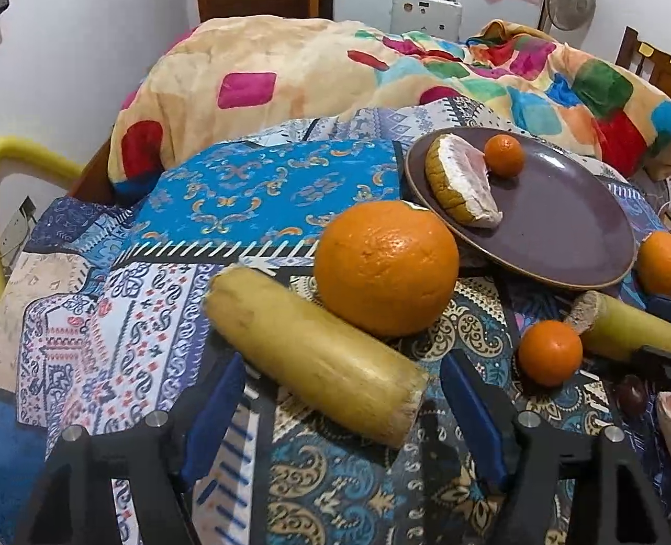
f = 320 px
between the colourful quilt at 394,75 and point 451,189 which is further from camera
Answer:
colourful quilt at 394,75
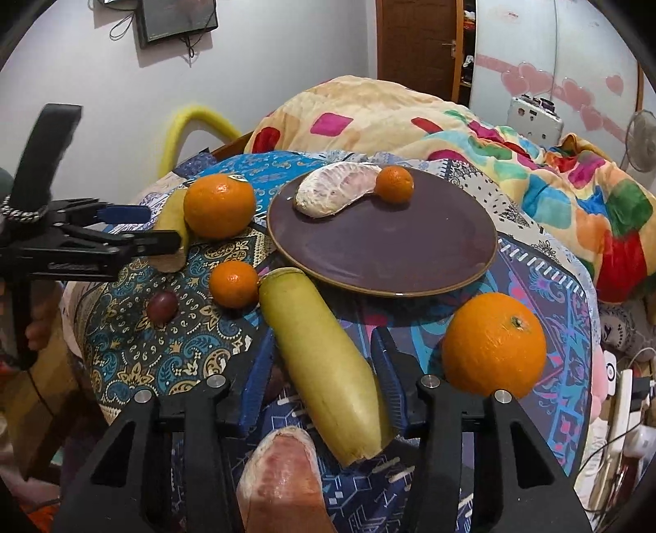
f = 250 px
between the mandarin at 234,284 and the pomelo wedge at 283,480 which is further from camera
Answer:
mandarin
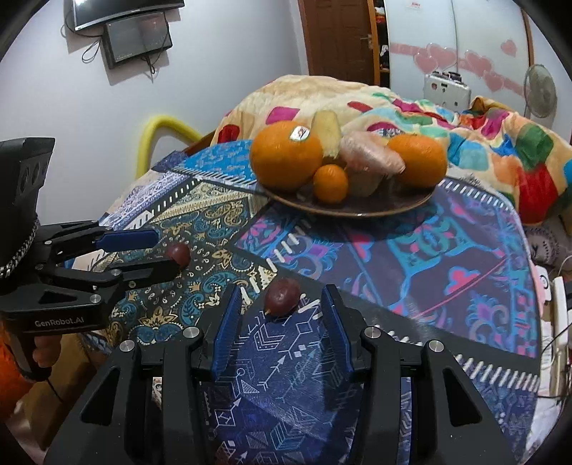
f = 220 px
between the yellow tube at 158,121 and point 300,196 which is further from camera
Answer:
yellow tube at 158,121
